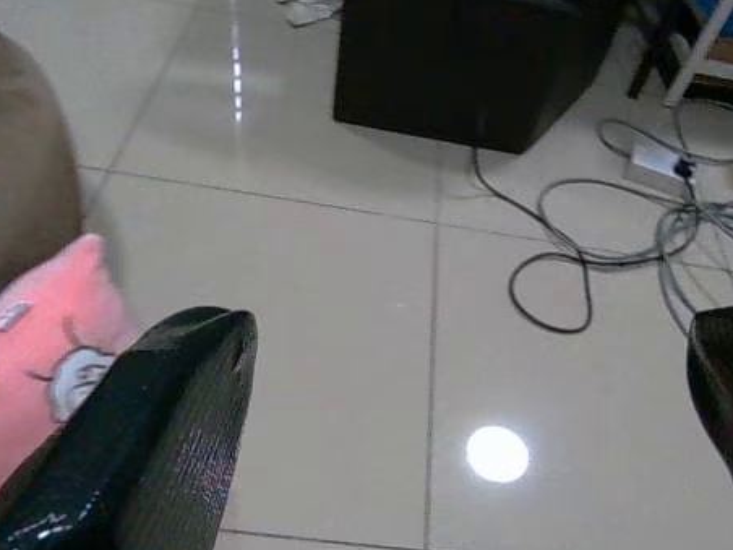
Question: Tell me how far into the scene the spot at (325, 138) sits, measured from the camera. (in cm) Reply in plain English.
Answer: Roughly 119.0 cm.

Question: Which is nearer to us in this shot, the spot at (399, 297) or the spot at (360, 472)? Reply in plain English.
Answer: The spot at (360, 472) is nearer.

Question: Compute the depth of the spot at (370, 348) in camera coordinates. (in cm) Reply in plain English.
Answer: Somewhere near 92.9 cm.

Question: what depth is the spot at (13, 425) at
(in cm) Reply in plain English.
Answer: Looks like 48.1 cm.

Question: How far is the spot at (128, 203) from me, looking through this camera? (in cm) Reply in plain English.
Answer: Approximately 104.2 cm.

